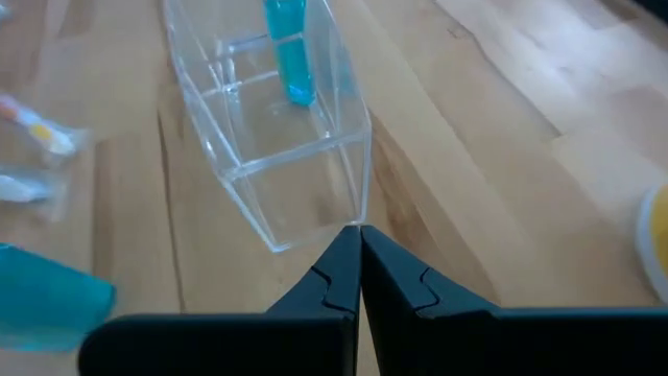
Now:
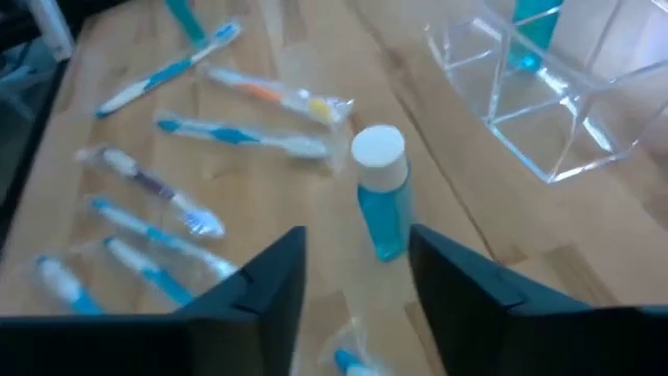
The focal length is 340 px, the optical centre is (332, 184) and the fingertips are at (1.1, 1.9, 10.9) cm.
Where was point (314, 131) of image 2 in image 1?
[36, 164]
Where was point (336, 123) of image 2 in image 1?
[64, 157]
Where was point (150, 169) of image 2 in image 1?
out of view
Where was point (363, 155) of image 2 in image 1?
out of view
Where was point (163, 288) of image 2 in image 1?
out of view
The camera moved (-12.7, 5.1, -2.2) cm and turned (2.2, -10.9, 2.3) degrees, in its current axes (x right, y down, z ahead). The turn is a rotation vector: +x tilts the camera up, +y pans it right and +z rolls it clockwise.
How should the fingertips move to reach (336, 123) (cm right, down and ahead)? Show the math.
Same point in image 1: (64, 157)
Lens distortion: small
Corrected for the turn = (64, 157) rotated by (-2.2, 10.9, -2.3) degrees = (156, 181)
Parallax in x = 156 - 336 = -180 px
Pixels from centre = 156 - 332 = -176 px
Depth = (focal length * move right - pixels from centre * move ahead) / parallax = (340 * (-12.7) - (-176) * (-2.2)) / (-180) = (-4318 - 387.2) / (-180) = -4705.2 / (-180) = 26.1 cm
Right of the camera = (x - centre x) * depth / focal length = (336 - 332) * 26.1 / 340 = 0.3 cm
Down from the camera = (y - centre y) * depth / focal length = (123 - 184) * 26.1 / 340 = -4.7 cm
From the fingertips = (right, down, depth) - fingertips = (0.3, -4.7, 26.1) - (1.1, 1.9, 10.9) = (-0.8, -6.6, 15.2) cm
If I closed now, would that point be between the fingertips? no
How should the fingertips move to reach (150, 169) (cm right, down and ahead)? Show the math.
Same point in image 1: out of view, so can't triangulate
Estimated depth ≈ 29.9 cm
Right of the camera = (x - centre x) * depth / focal length = (150 - 332) * 29.9 / 340 = -16.0 cm
Down from the camera = (y - centre y) * depth / focal length = (169 - 184) * 29.9 / 340 = -1.3 cm
From the fingertips = (right, down, depth) - fingertips = (-16.0, -1.3, 29.9) - (1.1, 1.9, 10.9) = (-17.1, -3.2, 19.0) cm
If I closed now, would that point be between the fingertips? no
